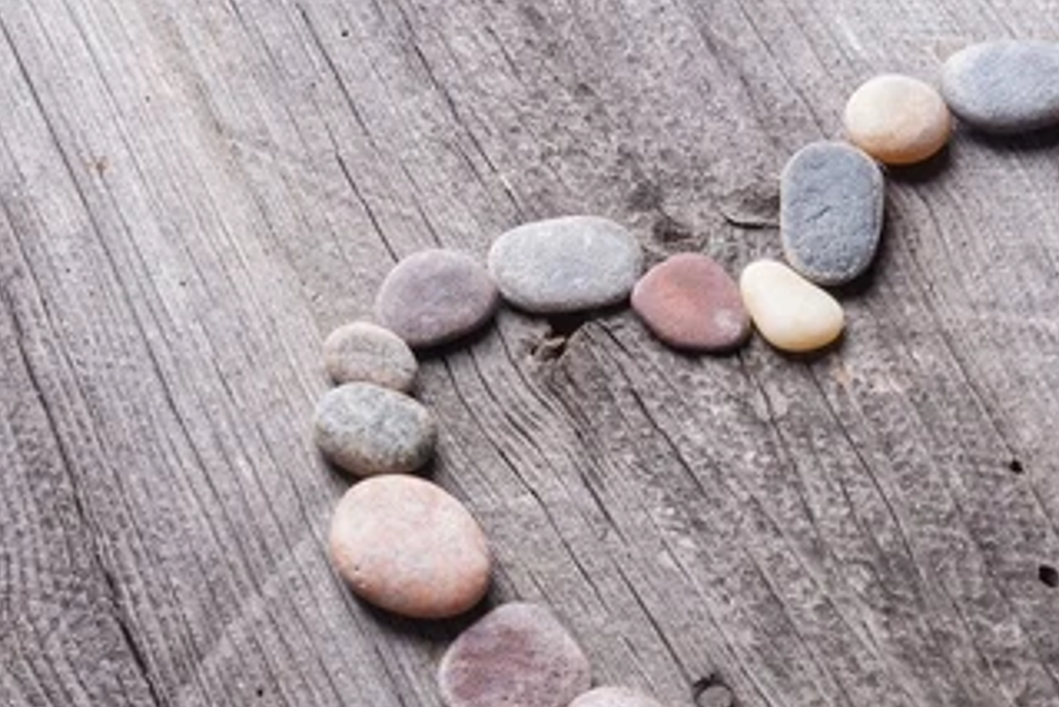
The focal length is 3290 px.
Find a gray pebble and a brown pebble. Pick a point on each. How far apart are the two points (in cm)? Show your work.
Gray pebble: at (566, 263), depth ≈ 78.2 cm
Brown pebble: at (409, 549), depth ≈ 75.0 cm
Offset across the image ≈ 7.6 cm
Depth offset = 78.2 - 75.0 = 3.2 cm
Straight-line distance = sqrt(offset across the image^2 + depth offset^2) = sqrt(7.6^2 + 3.2^2) = 8.2 cm
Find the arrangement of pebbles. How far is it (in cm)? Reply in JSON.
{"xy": [791, 310], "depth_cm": 77.6}
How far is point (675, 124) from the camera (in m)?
0.81
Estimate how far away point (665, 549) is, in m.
0.77
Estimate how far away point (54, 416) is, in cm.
77.7
